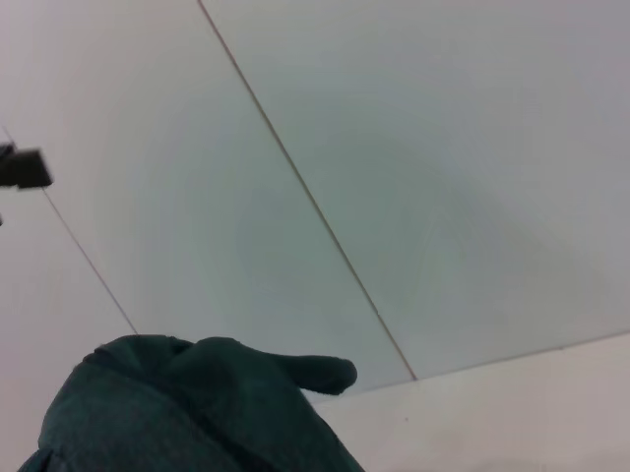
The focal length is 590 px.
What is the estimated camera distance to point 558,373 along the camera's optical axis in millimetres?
495

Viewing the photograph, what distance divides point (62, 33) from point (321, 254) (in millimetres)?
368

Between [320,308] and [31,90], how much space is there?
427 millimetres

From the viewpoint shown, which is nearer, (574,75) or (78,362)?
(574,75)

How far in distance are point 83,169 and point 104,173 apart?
36 millimetres

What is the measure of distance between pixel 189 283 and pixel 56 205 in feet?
0.71

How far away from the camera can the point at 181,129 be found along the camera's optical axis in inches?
24.30

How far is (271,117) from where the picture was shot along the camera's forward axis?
560mm

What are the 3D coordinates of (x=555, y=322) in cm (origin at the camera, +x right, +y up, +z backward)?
(19.7, -7.1, -50.5)

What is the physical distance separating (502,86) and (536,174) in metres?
0.07

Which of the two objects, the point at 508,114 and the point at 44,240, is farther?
the point at 44,240

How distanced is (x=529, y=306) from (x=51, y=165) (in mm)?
580

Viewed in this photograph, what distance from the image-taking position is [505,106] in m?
0.46

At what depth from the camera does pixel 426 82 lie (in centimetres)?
47.7

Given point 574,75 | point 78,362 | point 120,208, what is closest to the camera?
point 574,75

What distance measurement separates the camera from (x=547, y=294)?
498 mm

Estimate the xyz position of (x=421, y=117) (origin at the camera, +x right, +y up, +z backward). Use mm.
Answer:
(82, 99, -490)

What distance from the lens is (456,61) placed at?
46.1cm

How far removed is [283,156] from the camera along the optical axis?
0.57m

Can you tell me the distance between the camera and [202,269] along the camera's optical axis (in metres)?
0.68

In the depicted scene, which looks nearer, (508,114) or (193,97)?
(508,114)

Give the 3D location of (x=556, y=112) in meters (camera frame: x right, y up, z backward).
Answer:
(0.173, 0.092, -0.442)

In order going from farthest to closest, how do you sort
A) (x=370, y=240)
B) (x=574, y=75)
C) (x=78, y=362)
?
1. (x=78, y=362)
2. (x=370, y=240)
3. (x=574, y=75)
